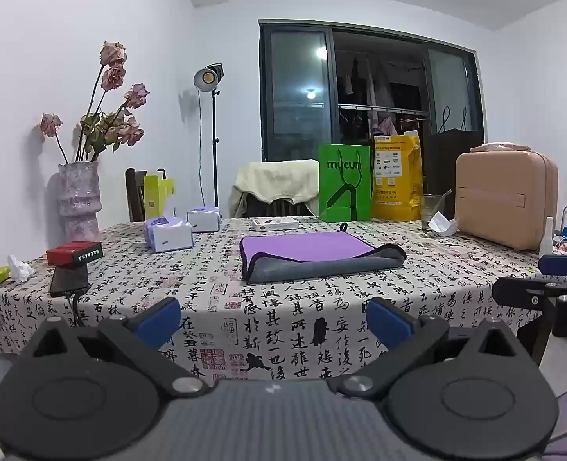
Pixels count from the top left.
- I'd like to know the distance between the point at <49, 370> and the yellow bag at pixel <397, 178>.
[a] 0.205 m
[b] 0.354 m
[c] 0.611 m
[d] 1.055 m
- [d]
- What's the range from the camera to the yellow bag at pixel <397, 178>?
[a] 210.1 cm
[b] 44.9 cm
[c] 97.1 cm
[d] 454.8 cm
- [c]
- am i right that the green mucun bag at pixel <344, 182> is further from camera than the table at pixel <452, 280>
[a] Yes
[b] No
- [a]
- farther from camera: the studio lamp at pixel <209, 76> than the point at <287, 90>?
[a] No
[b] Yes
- [a]
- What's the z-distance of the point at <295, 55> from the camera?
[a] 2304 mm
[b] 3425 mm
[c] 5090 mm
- [a]
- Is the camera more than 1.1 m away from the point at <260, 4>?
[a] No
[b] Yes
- [b]
